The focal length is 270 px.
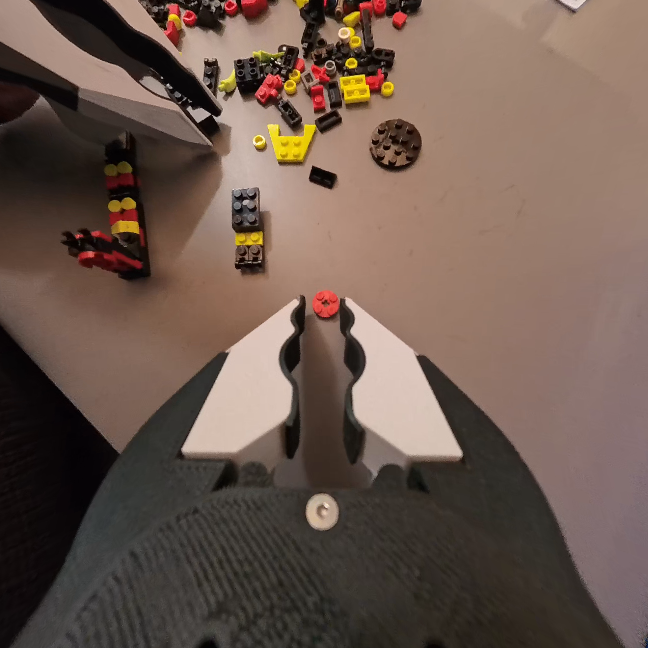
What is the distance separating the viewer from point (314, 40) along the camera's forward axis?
181 millimetres

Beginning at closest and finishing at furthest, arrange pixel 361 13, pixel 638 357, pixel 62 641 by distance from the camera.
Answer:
pixel 62 641 < pixel 638 357 < pixel 361 13

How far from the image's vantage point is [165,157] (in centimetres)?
17.9

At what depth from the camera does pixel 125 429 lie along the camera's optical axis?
0.159m

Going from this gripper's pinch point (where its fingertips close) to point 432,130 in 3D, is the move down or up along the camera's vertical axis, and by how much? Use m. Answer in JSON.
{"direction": "up", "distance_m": 0.109}

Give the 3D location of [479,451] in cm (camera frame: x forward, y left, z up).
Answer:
(6.4, -3.7, -3.0)

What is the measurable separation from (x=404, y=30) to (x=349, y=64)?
0.149 feet

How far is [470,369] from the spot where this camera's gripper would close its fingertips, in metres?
0.093

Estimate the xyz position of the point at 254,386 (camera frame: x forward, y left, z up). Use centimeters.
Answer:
(8.1, 2.0, -1.9)

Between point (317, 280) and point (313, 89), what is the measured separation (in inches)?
4.79

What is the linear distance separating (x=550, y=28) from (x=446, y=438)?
0.274 metres

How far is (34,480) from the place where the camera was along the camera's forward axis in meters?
0.137

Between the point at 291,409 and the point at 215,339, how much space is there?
107mm

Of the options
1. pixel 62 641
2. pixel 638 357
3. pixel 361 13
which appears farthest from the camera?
pixel 361 13

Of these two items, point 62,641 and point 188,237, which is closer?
point 62,641

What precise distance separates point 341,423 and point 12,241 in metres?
0.239

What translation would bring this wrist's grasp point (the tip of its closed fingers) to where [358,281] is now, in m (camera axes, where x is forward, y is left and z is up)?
(0.012, -0.021, 0.011)

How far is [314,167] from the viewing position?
16.9cm

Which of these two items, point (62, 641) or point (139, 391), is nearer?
point (62, 641)

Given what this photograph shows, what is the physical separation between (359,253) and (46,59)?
0.162 meters

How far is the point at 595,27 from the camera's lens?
0.176 meters

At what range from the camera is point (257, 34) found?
0.187 m

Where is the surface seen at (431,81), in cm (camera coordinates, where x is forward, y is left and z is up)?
(17.7, -7.0, 15.8)

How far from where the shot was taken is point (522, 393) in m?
0.152

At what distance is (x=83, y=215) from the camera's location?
0.579 feet

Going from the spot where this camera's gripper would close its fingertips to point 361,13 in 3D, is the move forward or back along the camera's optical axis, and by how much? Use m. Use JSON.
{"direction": "forward", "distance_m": 0.025}

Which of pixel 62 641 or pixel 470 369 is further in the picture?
pixel 470 369
